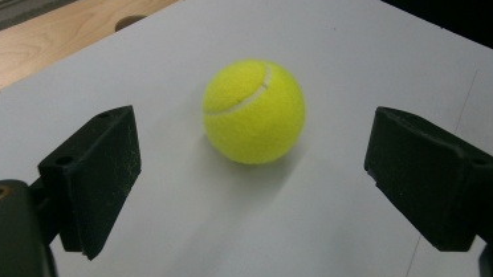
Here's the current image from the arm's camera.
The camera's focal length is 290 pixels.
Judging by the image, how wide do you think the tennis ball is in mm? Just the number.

60

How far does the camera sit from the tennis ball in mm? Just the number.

157

